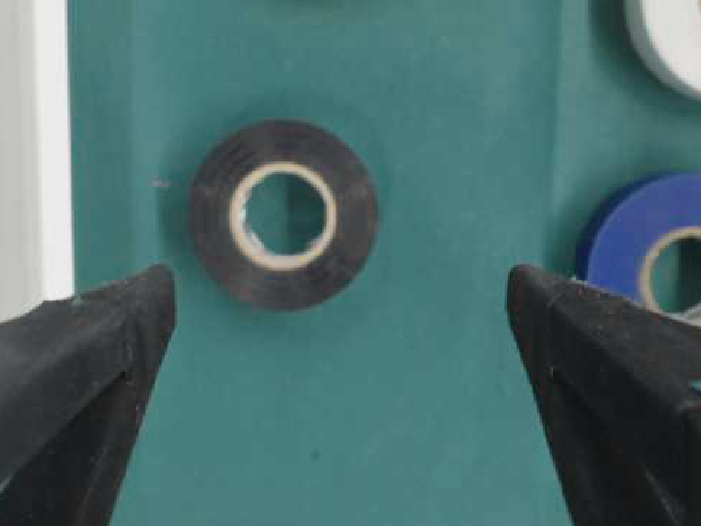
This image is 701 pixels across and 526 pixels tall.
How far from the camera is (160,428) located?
0.346 m

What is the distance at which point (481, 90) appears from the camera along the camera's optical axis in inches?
13.24

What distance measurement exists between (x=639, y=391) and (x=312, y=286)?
0.219 m

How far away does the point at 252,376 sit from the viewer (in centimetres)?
34.6

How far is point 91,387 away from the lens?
0.123 metres

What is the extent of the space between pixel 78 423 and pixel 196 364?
0.688 ft

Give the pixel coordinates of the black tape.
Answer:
(354, 218)

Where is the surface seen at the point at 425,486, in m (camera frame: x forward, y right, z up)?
(0.353, 0.028, -0.085)

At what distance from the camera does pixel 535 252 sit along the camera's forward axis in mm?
344

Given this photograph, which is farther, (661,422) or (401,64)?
(401,64)

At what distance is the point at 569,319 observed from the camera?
13.4cm

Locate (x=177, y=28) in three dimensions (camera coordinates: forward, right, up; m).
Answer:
(0.330, -0.062, 0.085)

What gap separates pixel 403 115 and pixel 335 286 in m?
0.068

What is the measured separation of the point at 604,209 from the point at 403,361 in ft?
0.303

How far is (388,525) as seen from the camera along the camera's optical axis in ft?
1.163

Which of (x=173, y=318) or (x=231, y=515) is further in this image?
(x=231, y=515)

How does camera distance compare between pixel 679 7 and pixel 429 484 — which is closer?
pixel 679 7

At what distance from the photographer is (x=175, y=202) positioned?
1.105ft
